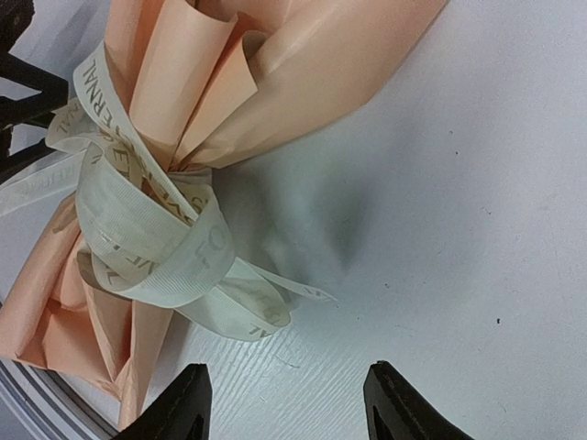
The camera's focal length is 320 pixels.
Along the approach vector, what's the offset from the TCP to the paper at 275,73 in centimeters? Roughly is fine. Format: JSON
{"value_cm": 6}
How much more forward travel do the fingers need to be level with the ribbon bow at 174,248 in centimeters? Roughly is fine. Format: JSON
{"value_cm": 4}
State whether the ribbon bow at 174,248 appears left or right of the gripper. Format: JSON
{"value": "left"}
to point at the paper at 275,73 how must the gripper move in left right and up down
Report lengths in centimeters. Roughly is fine. Format: JSON Positive means right and up.
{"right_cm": -1, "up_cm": 9}
